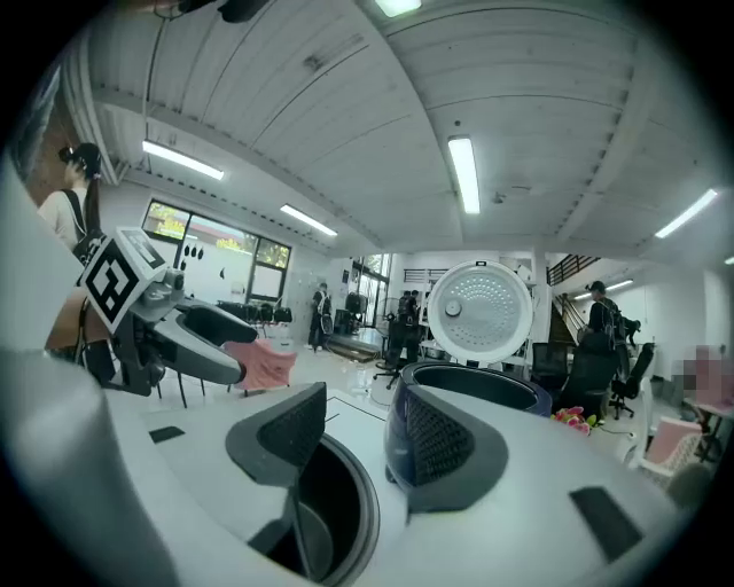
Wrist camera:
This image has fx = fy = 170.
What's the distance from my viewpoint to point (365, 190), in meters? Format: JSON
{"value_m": 2.391}
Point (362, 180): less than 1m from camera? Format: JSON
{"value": false}
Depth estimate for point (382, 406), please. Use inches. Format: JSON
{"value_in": 74.1}
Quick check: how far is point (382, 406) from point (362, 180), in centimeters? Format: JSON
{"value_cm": 299.0}
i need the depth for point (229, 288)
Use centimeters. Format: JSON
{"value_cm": 326.6}
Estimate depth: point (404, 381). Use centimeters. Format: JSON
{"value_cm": 22.9}
